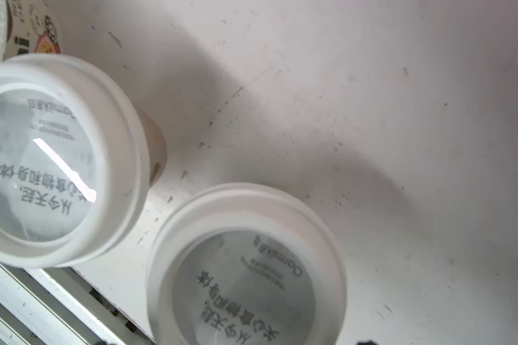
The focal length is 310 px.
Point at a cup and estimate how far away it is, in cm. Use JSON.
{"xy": [247, 291], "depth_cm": 10.8}
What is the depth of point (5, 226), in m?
0.108
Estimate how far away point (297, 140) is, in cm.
16.4
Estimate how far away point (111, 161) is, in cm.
9.7
